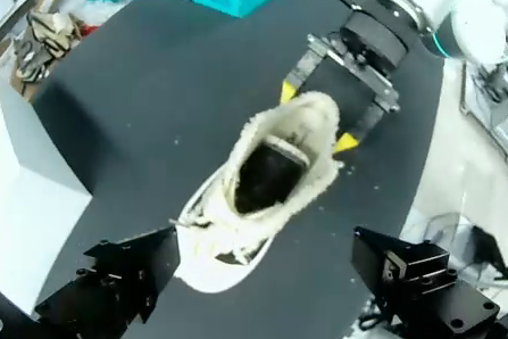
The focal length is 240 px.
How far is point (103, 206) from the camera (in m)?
0.256
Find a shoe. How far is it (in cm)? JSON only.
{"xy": [279, 167], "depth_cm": 23.1}
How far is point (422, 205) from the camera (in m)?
1.063
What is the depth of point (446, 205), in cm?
108.0
